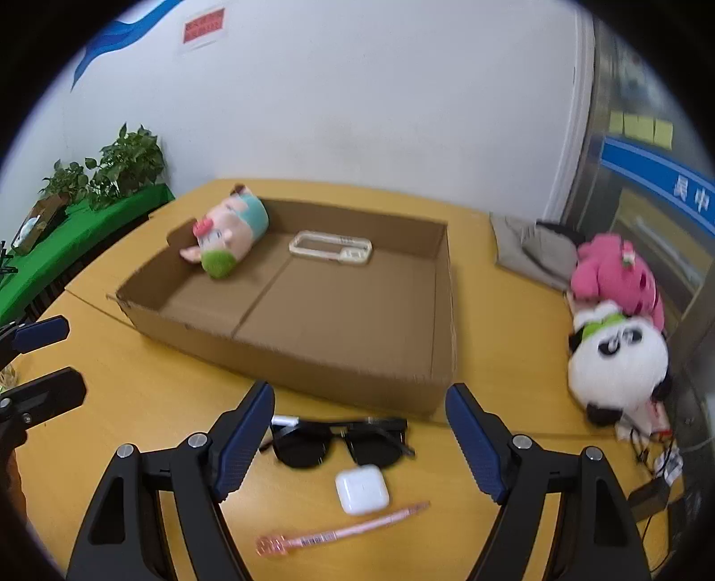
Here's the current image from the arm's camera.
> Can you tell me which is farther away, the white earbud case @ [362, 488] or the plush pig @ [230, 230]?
I'd go with the plush pig.
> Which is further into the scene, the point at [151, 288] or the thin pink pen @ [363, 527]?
That's the point at [151, 288].
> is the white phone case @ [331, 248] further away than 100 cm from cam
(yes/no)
no
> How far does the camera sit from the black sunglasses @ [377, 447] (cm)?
The depth is 24.8 cm.
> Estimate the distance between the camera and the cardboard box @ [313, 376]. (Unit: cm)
Somewhere near 25.5 cm.
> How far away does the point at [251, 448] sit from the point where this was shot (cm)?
Around 8.6 cm.
